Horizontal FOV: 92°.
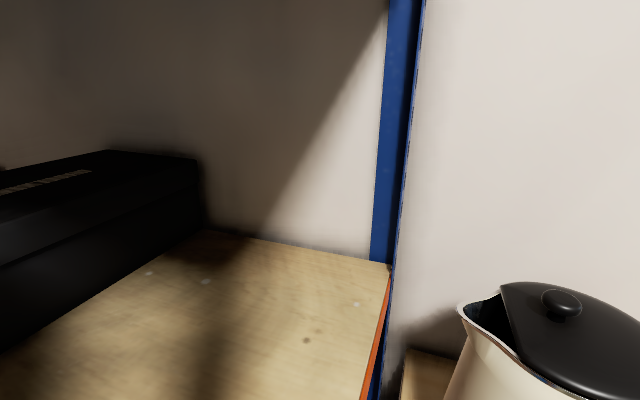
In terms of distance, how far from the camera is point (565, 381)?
0.193m

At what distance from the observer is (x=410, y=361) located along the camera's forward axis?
1.515 feet

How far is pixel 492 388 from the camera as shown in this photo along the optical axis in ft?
0.762

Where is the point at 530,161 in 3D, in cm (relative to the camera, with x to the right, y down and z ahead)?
(23.4, -4.3, 34.5)

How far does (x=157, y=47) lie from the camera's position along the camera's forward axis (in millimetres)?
453

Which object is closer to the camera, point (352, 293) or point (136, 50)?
point (352, 293)

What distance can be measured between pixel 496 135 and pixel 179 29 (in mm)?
434

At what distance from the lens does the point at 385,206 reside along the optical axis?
0.413m

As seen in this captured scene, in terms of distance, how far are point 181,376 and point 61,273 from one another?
0.181 m

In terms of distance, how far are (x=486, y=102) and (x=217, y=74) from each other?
0.346 meters

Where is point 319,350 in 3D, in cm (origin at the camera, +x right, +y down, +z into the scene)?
(0.0, 14.4, 29.7)

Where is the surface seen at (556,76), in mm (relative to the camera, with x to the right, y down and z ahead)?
(237, -124, 312)

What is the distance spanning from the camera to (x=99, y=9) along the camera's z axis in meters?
0.464

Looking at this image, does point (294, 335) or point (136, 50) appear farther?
point (136, 50)

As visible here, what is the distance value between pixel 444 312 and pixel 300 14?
439mm

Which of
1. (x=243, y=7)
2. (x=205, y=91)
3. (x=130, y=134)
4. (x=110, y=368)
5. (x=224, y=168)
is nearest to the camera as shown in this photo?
(x=110, y=368)

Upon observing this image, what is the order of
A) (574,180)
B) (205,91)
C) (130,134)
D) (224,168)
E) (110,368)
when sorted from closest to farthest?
(110,368) < (574,180) < (205,91) < (224,168) < (130,134)

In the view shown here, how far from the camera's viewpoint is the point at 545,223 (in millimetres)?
362

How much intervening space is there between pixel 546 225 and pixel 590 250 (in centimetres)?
5.4

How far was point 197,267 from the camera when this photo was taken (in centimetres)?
42.4

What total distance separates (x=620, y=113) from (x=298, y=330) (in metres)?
0.386

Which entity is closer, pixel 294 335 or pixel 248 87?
pixel 294 335

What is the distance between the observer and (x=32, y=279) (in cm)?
30.5
